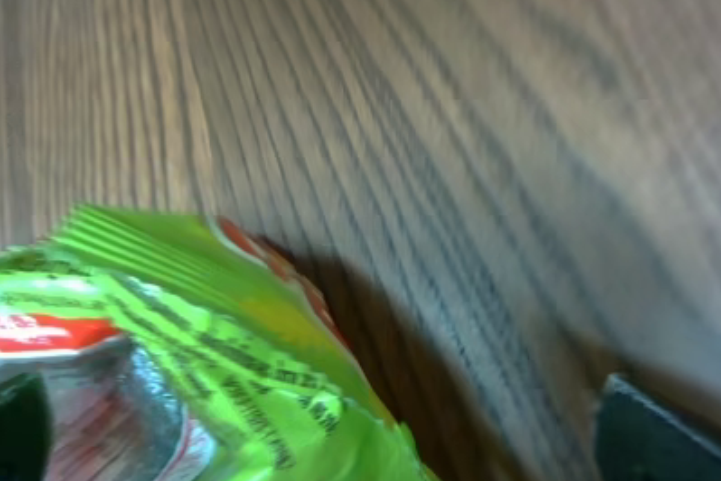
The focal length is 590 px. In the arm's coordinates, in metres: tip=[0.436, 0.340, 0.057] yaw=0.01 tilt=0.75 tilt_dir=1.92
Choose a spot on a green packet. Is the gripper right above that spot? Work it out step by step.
Green packet: pixel (223, 416)
Spot straight below the gripper: (334, 401)
Error right in the image: about -0.019 m
Error up in the image: about -0.003 m
Image right, in the arm's axes = (cos(yaw), sin(yaw)) = (cos(0.01), sin(0.01)) = (1.000, 0.010)
Image up, in the arm's axes = (-sin(yaw), cos(yaw)) = (-0.010, 1.000)
Move = error right * image right + error up * image up = -0.019 * (1.000, 0.010) + (-0.003) * (-0.010, 1.000) = (-0.019, -0.003) m
Goal = tip + move = (0.436, 0.340) + (-0.019, -0.003) = (0.417, 0.337) m
Length of the move = sqrt((-0.019)^2 + (-0.003)^2) = 0.019 m
Lined up (within 0.02 m)? 0.019 < 0.02, so yes
